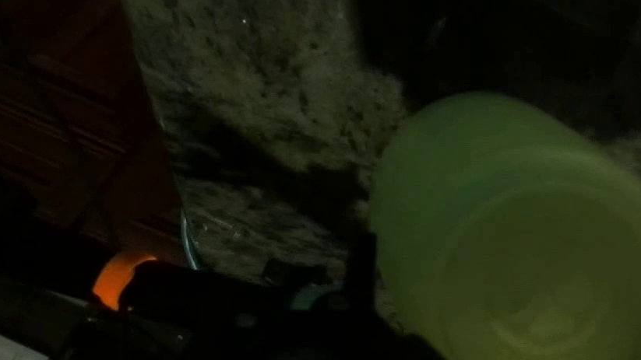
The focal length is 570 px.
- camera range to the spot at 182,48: 288 mm.
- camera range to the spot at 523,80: 209 mm.
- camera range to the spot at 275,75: 272 mm.
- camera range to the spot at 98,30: 1075 mm.
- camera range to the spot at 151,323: 296 mm.
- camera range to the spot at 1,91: 995 mm.
